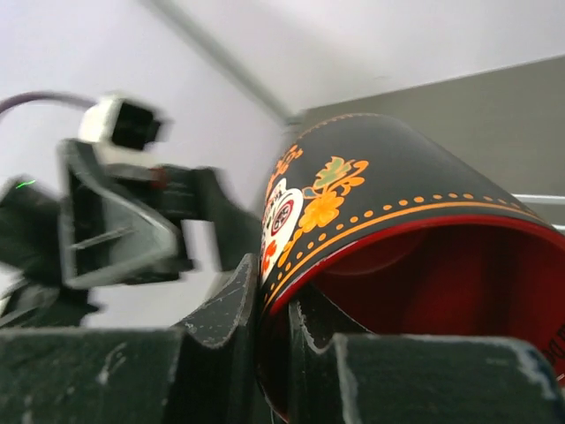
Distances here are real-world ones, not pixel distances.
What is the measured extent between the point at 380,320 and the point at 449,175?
8.9 cm

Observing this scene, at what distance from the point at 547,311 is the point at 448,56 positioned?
0.550 meters

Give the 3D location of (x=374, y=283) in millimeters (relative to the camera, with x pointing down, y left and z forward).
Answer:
(35, -48, 178)

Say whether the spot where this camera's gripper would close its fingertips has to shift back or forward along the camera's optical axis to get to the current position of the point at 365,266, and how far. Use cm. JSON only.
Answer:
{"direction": "forward", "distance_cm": 3.4}

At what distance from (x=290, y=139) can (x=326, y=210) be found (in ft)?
2.552

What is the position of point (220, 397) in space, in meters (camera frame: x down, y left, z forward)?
(0.022, 0.007, 0.040)

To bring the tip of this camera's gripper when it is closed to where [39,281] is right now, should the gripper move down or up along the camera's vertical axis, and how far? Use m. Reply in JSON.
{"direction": "down", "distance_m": 0.037}

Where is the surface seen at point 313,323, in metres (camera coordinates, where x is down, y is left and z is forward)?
(0.025, -0.007, 0.078)

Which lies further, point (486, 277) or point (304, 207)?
point (486, 277)

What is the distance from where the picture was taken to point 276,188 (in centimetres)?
14.6

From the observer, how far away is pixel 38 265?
287 mm

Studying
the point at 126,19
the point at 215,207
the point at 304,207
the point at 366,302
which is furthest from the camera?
the point at 126,19

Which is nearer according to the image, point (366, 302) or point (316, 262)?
point (316, 262)

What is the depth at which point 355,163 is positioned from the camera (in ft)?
0.390

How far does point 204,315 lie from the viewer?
0.271 feet

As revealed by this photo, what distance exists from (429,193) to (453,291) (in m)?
0.083

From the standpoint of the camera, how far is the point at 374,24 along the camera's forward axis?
1.825 ft

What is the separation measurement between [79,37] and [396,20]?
598mm

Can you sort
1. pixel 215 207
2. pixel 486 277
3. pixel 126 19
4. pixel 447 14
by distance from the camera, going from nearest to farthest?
pixel 486 277
pixel 215 207
pixel 447 14
pixel 126 19

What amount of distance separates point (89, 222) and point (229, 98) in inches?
28.20

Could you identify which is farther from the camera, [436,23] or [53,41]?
[53,41]

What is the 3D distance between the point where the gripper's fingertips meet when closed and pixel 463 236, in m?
0.086

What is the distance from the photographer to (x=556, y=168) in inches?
15.56

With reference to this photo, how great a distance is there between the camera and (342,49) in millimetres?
637

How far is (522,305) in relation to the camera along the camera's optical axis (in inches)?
4.90

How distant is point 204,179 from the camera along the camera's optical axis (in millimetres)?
319

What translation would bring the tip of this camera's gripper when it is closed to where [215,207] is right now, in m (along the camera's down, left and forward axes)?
(-0.027, 0.053, 0.148)
